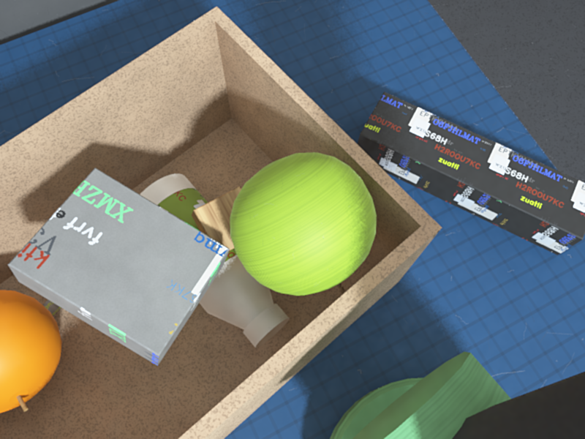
the spot at pixel 58,192 depth (from camera): 36 centimeters
depth excess of the box located at 476,174 over the spot at pixel 315,328: 12 centimeters
the spot at pixel 466,159 distance to camera: 40 centimeters
